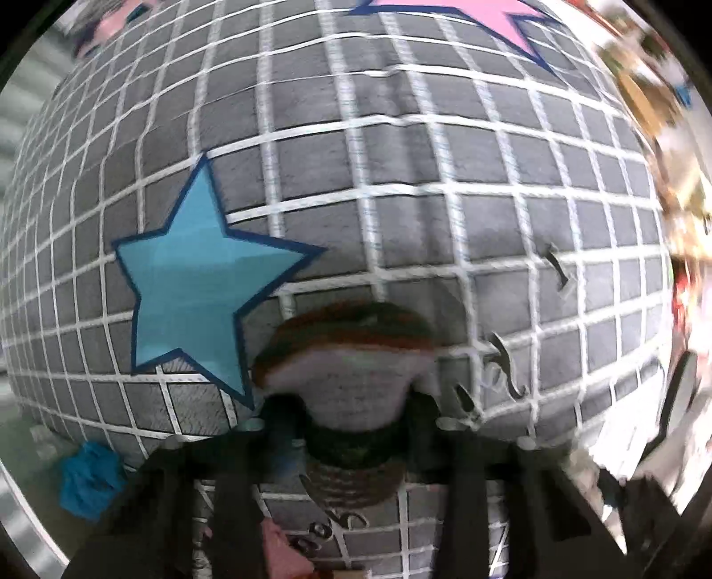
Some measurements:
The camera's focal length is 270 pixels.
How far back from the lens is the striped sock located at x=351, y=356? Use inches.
3.2 inches.

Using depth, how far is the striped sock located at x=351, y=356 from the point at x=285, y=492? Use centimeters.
10.1 centimeters.

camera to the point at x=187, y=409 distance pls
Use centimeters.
11.9 centimeters.

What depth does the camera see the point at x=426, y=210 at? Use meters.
0.108 meters.

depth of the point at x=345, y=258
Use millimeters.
111 millimeters.

